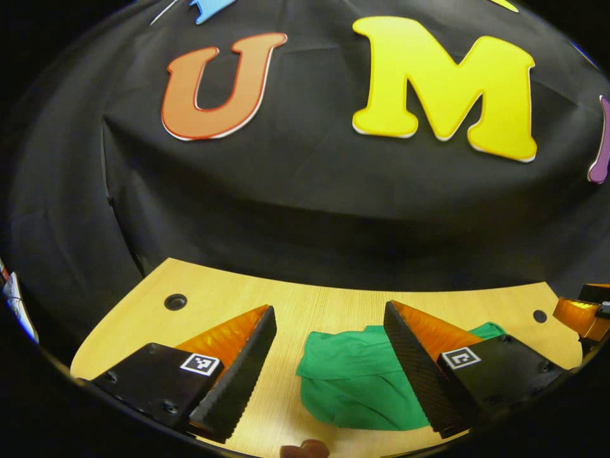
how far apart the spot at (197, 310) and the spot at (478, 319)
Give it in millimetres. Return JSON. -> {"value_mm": 598}
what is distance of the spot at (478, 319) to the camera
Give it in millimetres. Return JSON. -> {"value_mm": 274}
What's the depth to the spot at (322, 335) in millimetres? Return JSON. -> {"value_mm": 294}
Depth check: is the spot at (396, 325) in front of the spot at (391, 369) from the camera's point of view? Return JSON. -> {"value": true}
